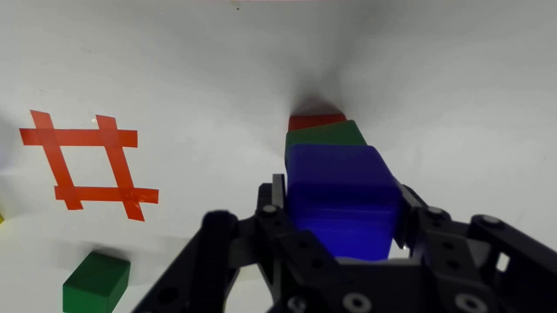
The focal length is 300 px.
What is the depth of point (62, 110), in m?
0.281
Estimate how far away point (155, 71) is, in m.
0.259
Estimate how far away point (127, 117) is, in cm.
28.0
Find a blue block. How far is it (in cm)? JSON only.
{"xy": [343, 191], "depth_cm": 13.6}
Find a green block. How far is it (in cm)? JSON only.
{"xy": [95, 285], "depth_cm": 33.1}
